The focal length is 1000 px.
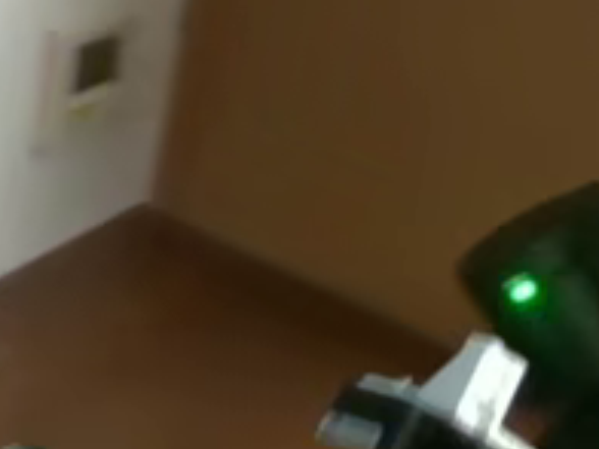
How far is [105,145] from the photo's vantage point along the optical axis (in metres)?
1.089

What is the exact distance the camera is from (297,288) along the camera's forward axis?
1.140 metres

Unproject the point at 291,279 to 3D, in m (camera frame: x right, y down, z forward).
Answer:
(-0.011, 0.064, 1.151)

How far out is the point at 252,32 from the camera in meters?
1.112

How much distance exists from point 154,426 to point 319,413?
165 millimetres

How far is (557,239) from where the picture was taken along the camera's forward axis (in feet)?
1.283

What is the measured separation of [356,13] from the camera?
1.051 metres

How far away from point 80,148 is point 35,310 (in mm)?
184

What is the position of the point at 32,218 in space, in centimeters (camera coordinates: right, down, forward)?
(-27.8, -0.6, 101.1)

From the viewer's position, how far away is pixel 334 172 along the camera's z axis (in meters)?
1.116

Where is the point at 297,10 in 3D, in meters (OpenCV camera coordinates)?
(-0.005, -0.227, 1.080)

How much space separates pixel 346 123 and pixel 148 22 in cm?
23.9

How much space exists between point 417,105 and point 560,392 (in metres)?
0.680

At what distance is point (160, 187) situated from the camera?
1.229 meters

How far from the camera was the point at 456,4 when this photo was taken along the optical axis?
1.003m

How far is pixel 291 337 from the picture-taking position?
41.15 inches

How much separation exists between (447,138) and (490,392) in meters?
0.721
